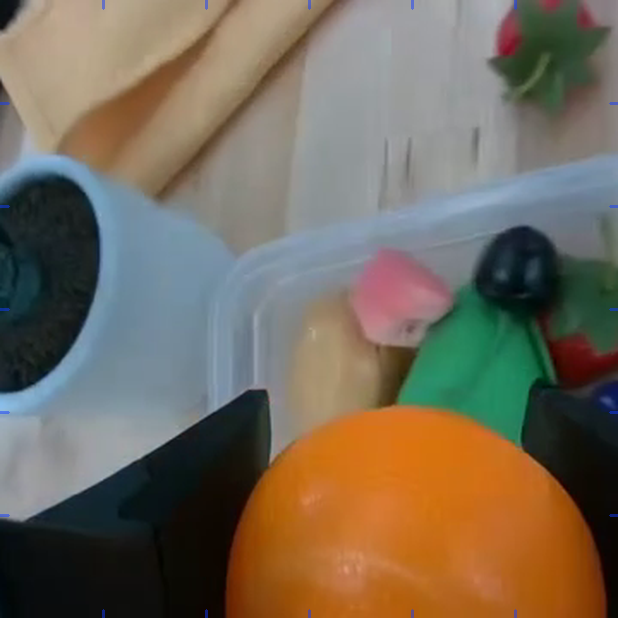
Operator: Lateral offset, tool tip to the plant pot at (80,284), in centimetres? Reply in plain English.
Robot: Just about 9.9 cm left.
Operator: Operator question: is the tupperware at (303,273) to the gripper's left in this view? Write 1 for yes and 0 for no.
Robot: 1
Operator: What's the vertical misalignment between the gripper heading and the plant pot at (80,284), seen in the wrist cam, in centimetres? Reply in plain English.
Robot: It's 0.1 cm up.
